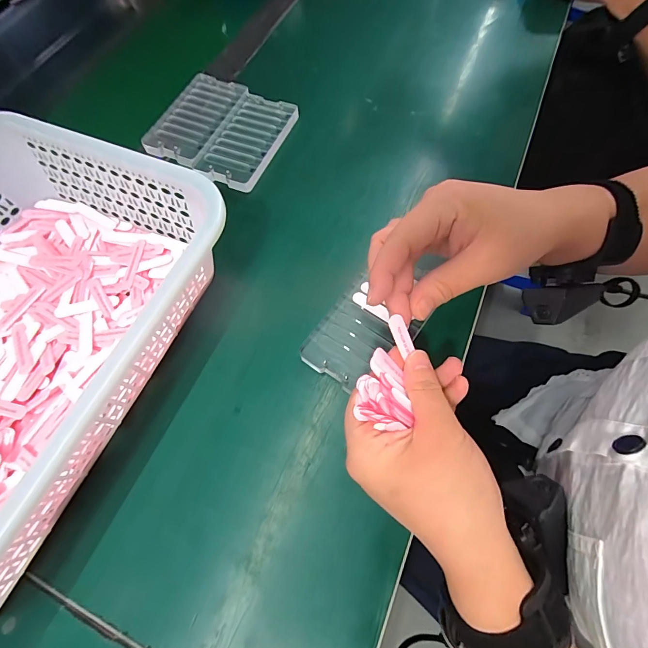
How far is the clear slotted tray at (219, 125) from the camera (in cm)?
38.4
